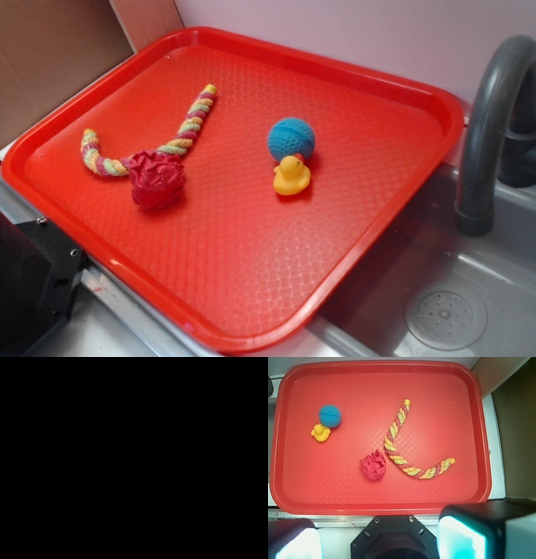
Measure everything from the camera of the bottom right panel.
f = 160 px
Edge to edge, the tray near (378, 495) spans 393 millimeters.
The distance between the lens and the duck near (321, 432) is 277 millimeters.
